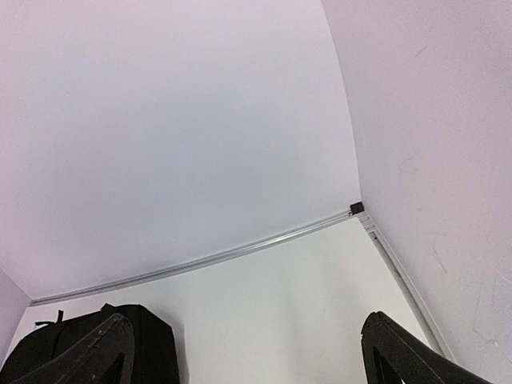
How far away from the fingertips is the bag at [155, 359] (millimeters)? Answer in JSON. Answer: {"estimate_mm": 385}
